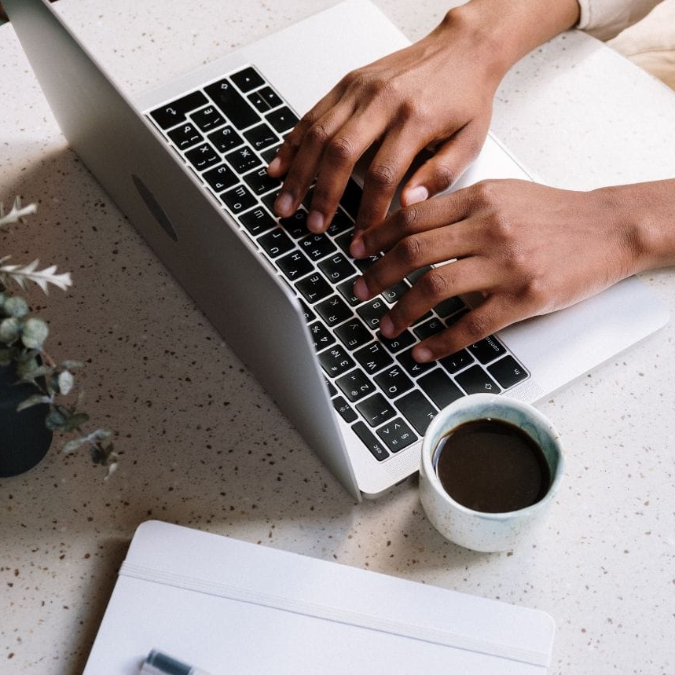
**Compare the depth of the keyboard key located at (177, 110) and the white ceramic mug; which is closer to the camera?**
the white ceramic mug

**Measure how far the white ceramic mug located at (474, 519) and the keyboard key located at (177, 110) are from each other. I need it in cm. Round it. Say it as you would aloud.**
thirty-six centimetres

**Which one is physically bigger: the laptop keyboard, or the shift key located at (232, 104)?**
the laptop keyboard

